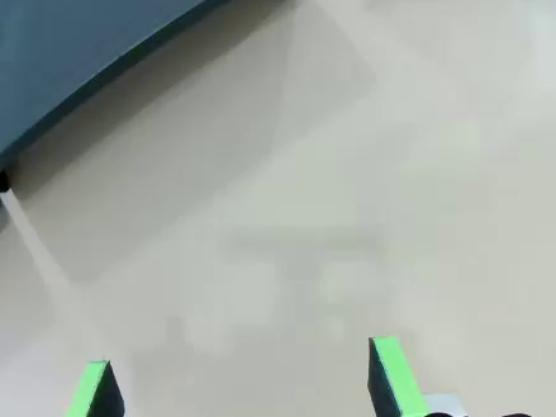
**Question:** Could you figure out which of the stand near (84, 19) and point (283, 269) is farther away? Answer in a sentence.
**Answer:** Point (283, 269) is further.

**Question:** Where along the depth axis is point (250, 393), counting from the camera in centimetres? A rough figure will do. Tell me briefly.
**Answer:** Roughly 23 cm.

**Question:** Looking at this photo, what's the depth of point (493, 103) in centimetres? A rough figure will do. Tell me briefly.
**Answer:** Roughly 25 cm from the viewpoint.

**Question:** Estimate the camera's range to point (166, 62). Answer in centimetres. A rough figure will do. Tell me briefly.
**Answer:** Estimated at 27 cm.

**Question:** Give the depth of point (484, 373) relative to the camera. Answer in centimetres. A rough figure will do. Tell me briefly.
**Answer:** Close to 23 cm.

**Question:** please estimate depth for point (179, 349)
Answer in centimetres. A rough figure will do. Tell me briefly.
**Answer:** Depth: 24 cm.

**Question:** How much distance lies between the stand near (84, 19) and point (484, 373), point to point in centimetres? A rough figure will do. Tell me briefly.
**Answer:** Roughly 28 cm in a straight line.

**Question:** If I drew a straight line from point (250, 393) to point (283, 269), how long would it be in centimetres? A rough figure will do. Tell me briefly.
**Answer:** roughly 7 cm

